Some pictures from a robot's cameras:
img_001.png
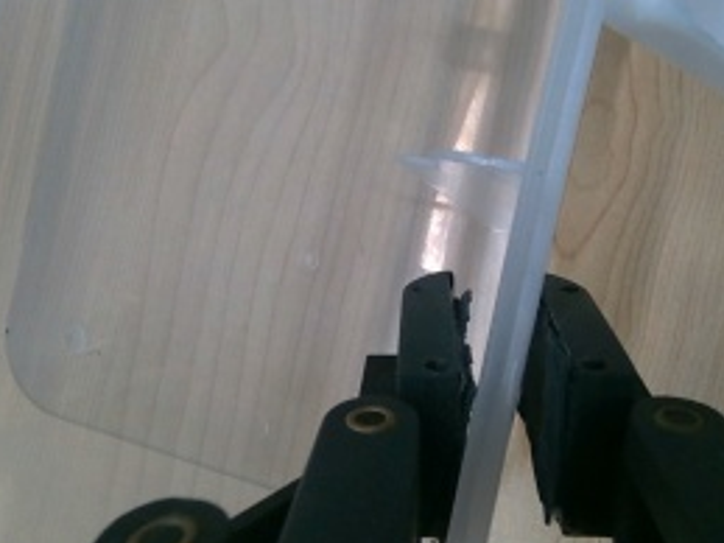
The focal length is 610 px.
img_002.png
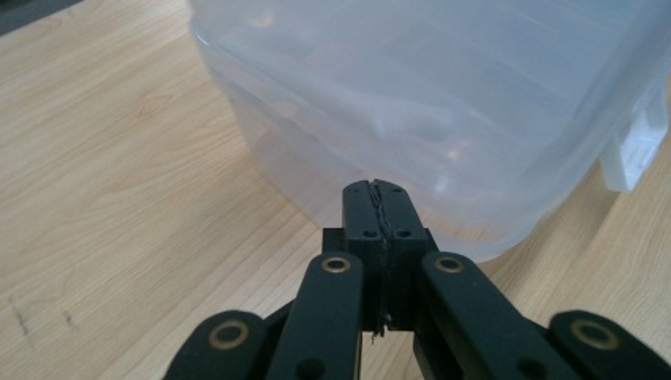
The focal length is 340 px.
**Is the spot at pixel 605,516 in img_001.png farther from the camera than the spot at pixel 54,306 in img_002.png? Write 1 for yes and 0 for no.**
0

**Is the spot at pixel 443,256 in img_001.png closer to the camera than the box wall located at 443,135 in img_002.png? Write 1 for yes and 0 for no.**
1

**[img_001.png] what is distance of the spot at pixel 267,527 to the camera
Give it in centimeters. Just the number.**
6.7

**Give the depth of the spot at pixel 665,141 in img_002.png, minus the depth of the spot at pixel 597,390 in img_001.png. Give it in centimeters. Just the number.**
20.8

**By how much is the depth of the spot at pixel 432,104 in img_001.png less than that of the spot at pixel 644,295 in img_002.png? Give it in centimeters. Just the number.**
4.1

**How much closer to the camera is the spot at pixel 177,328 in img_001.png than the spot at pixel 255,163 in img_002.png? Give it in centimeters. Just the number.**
5.6

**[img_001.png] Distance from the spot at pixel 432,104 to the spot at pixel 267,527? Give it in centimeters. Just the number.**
13.9

